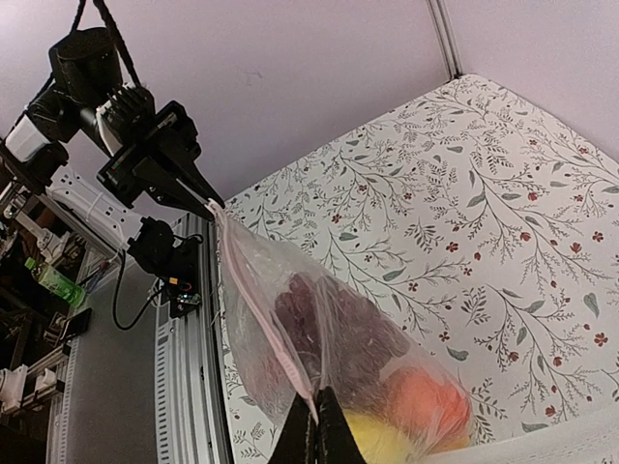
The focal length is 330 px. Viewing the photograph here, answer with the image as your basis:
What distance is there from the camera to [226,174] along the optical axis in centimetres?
76.5

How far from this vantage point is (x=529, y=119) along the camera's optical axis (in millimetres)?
496

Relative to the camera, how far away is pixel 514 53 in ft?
1.60

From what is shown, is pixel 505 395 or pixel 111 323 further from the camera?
pixel 111 323

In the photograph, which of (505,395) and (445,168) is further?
(445,168)

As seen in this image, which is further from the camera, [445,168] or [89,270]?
[89,270]

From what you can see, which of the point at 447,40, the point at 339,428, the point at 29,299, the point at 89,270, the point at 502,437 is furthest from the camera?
the point at 29,299

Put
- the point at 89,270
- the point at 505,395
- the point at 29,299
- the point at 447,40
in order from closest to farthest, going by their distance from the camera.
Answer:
the point at 505,395 → the point at 447,40 → the point at 89,270 → the point at 29,299

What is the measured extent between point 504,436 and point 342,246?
1.165 feet

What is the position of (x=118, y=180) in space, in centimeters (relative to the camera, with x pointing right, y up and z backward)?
(-16.0, 4.1, -24.0)

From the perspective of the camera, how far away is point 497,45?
20.47 inches

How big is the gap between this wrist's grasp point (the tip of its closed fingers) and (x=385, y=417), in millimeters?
138

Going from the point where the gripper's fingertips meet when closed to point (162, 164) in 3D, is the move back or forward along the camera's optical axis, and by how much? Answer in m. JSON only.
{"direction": "forward", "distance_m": 0.171}

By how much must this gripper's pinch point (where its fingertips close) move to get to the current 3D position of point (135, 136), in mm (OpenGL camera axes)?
(-136, 124, -130)

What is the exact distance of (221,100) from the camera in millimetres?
650

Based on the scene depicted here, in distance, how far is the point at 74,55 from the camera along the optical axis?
0.21 m

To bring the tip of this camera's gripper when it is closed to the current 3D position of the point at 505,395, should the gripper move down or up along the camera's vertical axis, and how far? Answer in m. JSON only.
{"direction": "down", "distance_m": 0.124}

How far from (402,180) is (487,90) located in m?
0.32

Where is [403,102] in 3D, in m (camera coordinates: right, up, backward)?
(0.229, 0.314, -0.752)

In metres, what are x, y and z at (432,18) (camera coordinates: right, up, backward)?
(0.286, 0.495, -0.627)

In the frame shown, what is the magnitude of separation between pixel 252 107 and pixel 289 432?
2.291 feet

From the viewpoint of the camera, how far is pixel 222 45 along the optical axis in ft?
1.89

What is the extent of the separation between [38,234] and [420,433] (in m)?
1.51

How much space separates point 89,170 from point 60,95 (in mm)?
489

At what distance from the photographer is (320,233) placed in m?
0.56

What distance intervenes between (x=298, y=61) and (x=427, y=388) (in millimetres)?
645

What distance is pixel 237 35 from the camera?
57.1 cm
